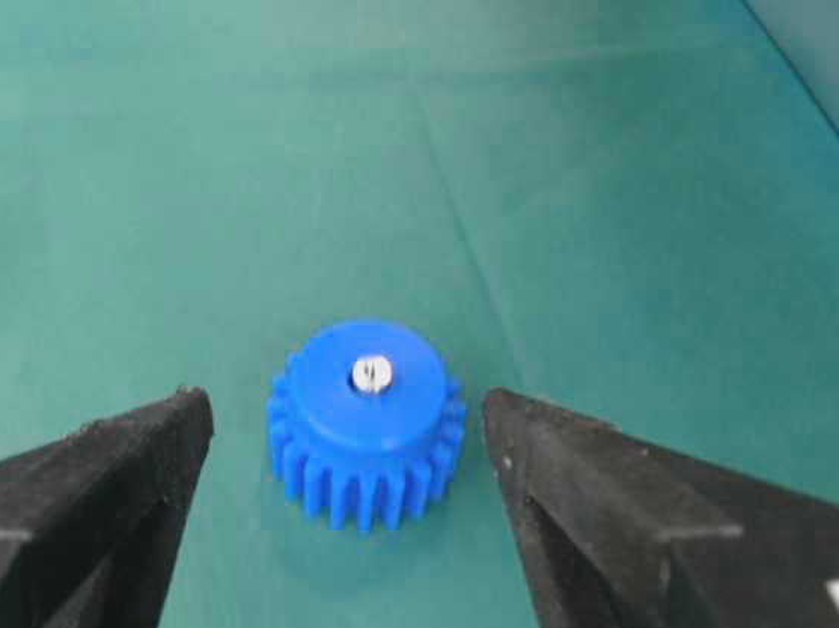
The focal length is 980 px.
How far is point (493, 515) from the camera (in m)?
0.328
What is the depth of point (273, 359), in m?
0.360
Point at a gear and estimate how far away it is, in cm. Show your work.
Location: (365, 407)
Edges: (366, 321), (366, 530)
Size in the image = 530 - 321 = 209 px
Physical size ~ 6.8 cm
Depth = focal length * physical size / size in the image = 980 * 6.8 / 209 = 31.9 cm
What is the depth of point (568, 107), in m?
0.448
